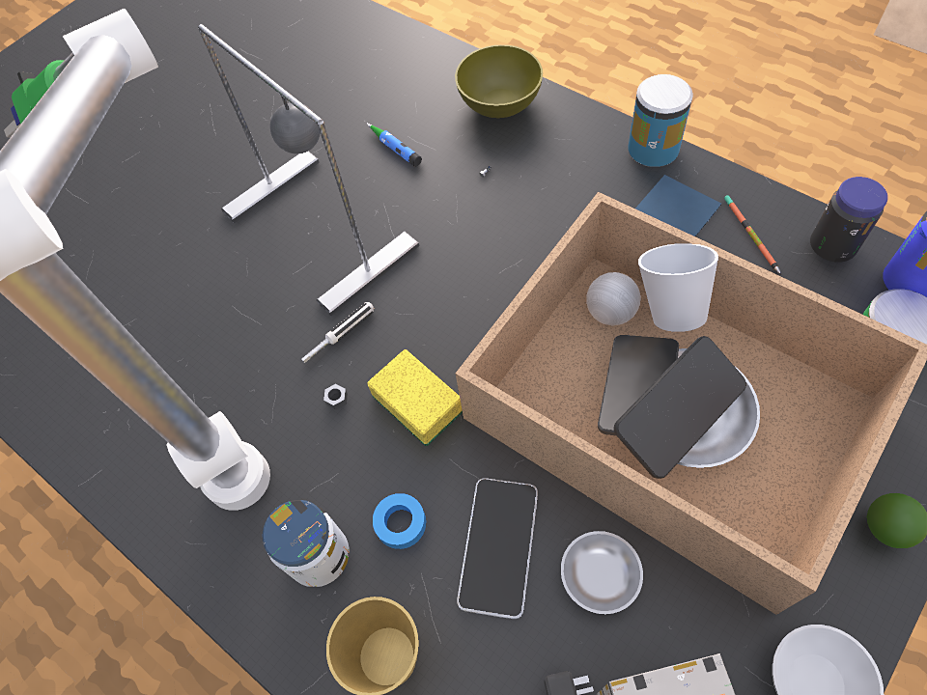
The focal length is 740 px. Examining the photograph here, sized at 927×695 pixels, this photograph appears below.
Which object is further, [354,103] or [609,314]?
[354,103]

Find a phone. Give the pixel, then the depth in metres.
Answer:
[680, 407], 0.780 metres

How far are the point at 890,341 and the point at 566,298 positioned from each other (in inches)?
14.72

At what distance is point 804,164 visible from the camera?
2101 mm

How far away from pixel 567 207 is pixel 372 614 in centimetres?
60.9

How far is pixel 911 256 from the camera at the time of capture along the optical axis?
87.9cm

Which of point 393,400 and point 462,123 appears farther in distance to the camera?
point 462,123

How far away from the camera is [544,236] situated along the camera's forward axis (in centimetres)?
102.6

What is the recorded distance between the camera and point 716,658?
1.968 feet

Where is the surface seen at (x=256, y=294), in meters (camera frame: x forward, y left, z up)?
(1.014, 0.285, 0.072)

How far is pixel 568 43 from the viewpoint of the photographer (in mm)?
2425

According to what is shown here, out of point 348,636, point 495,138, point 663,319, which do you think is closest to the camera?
point 348,636

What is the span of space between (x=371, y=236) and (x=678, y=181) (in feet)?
1.46

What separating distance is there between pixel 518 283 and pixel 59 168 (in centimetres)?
58.8

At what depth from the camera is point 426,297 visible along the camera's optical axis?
3.248 ft

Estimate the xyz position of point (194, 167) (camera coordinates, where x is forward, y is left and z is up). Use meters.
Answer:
(1.142, 0.417, 0.279)

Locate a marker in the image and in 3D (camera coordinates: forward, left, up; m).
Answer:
(397, 146), at (1.108, 0.100, 0.303)

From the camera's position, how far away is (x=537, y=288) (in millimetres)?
854

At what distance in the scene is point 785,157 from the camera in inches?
83.41
